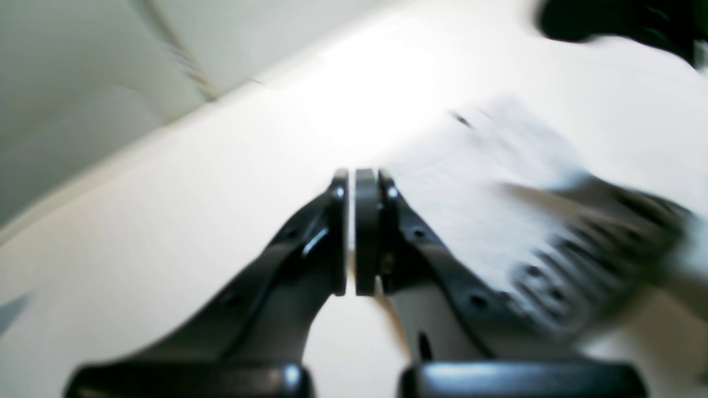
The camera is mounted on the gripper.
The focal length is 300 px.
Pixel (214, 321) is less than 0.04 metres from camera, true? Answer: no
